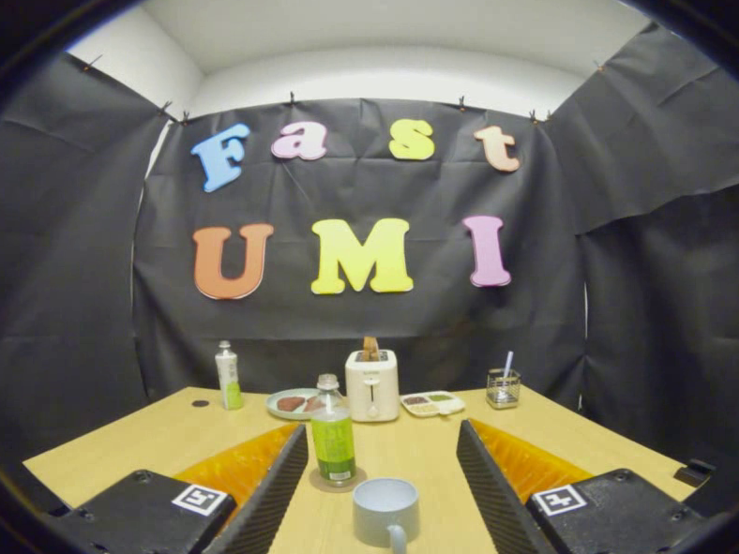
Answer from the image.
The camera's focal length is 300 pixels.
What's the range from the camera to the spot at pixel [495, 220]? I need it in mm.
Maybe 1069 millimeters.
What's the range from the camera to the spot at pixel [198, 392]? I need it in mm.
Maybe 853 millimeters.
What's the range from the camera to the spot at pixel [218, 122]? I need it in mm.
Maybe 1121 millimeters.
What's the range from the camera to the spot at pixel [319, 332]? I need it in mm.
Maybe 983 millimeters.
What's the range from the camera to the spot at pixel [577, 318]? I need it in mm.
Maybe 976 millimeters.
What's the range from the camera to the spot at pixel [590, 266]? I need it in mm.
Maybe 963 millimeters.
